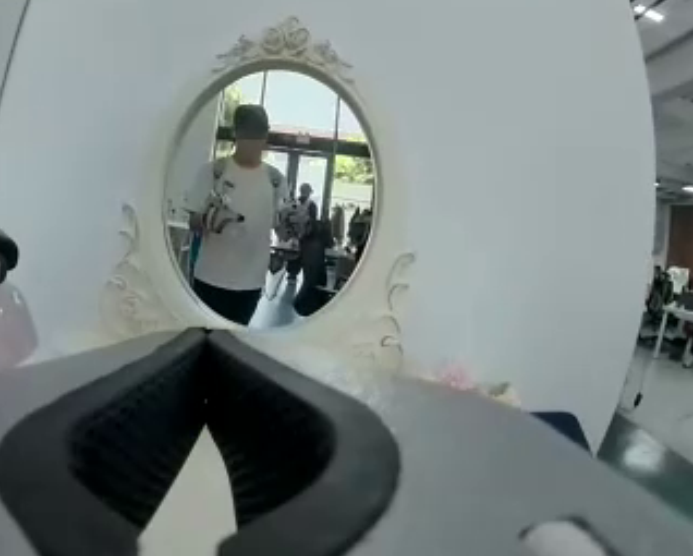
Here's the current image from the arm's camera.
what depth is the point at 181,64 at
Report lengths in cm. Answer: around 52.2 centimeters
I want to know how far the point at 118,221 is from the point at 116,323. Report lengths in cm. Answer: around 22.6 centimeters
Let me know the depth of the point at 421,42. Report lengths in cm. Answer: around 59.5 centimeters
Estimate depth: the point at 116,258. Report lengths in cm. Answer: around 58.8 centimeters
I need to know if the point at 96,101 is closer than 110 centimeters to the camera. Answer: yes
